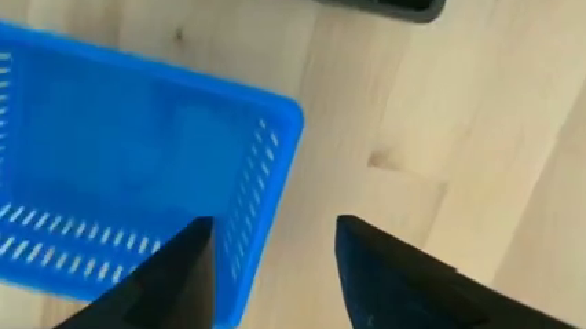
Prompt: Quick check: is the end effector to the left of the blue basket at (88, 145)? True or false?
Response: false

Prompt: gripper goes 190 mm forward, fingertips past the blue basket at (88, 145)? True or false?
Response: true

